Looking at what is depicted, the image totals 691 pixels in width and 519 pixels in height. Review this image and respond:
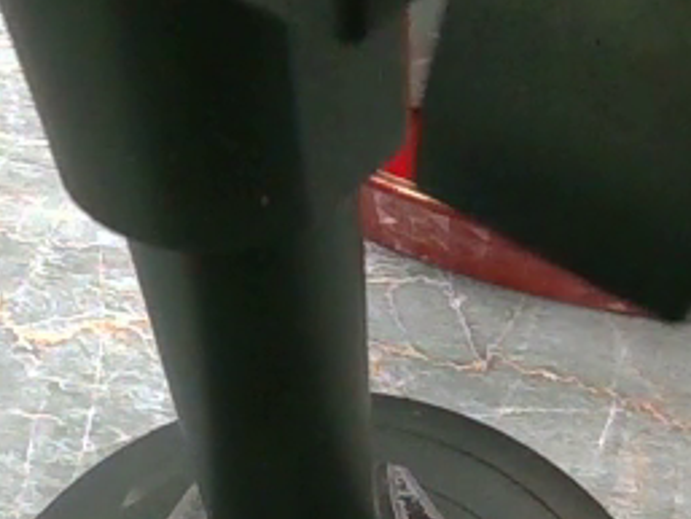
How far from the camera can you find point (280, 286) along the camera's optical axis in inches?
2.89

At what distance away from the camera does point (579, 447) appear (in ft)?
0.614

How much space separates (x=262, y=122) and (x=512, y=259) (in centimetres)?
14.3

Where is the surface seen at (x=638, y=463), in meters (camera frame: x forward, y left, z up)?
(0.185, -0.052, -0.036)

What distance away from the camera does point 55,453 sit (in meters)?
0.185

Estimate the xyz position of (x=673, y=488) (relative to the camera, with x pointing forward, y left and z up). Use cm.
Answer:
(18.2, -5.7, -4.0)

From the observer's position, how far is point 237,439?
0.086 meters

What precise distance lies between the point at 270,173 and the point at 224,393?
0.078ft

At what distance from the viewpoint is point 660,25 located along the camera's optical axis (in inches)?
1.85

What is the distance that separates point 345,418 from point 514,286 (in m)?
0.126

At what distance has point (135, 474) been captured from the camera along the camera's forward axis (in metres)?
0.177

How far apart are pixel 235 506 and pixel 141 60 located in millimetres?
48

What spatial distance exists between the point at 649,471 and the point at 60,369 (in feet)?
0.360

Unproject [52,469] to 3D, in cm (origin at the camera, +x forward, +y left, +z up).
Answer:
(18.3, 5.2, -3.7)

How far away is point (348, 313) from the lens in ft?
0.267

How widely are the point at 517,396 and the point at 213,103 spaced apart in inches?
5.68

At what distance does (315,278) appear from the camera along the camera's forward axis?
75mm

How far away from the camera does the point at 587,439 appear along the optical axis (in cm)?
18.9
